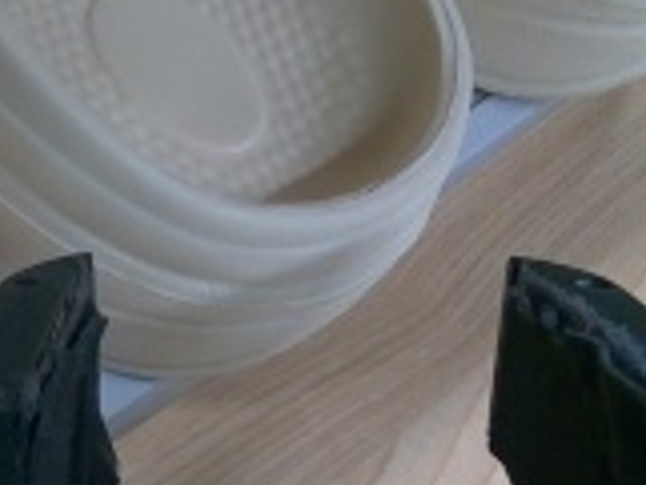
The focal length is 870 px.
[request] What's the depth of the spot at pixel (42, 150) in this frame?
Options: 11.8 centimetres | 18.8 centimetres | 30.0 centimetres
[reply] 11.8 centimetres
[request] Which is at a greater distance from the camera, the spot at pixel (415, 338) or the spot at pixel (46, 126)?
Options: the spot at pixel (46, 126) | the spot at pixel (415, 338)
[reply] the spot at pixel (415, 338)
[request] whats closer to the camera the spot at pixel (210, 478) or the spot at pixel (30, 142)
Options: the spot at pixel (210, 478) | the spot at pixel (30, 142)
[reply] the spot at pixel (30, 142)
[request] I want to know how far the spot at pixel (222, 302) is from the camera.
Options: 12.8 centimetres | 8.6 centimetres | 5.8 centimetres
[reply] 12.8 centimetres
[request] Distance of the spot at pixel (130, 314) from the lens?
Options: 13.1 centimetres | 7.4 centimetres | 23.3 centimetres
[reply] 13.1 centimetres
